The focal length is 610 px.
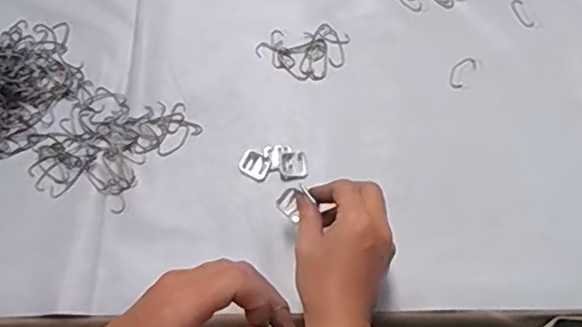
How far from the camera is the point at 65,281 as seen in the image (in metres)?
0.498

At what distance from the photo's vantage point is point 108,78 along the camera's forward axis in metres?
0.586

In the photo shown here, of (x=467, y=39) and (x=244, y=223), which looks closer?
(x=244, y=223)

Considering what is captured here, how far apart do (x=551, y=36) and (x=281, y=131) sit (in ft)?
0.940

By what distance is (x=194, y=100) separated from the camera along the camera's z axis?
57.4 centimetres

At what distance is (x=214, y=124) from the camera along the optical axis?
564 mm

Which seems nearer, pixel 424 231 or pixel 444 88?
pixel 424 231

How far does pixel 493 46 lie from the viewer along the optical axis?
1.961 feet

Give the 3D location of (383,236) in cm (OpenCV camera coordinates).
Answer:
(6.6, 5.2, 43.0)

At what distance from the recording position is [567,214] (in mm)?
524

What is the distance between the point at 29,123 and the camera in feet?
1.848

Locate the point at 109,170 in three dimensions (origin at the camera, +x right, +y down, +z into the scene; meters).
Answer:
(-0.162, 0.006, 0.542)

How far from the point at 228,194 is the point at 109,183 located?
0.106 meters

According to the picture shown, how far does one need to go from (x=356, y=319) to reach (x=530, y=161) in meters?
0.241

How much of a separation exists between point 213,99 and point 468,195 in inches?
9.82

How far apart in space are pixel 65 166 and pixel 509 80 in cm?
42.1

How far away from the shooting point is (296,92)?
57.8 cm

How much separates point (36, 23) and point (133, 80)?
4.77 inches

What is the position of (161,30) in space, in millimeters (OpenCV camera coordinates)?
(-130, -133, 609)

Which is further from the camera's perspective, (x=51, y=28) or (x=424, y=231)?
(x=51, y=28)

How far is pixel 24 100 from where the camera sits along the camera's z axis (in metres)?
0.569
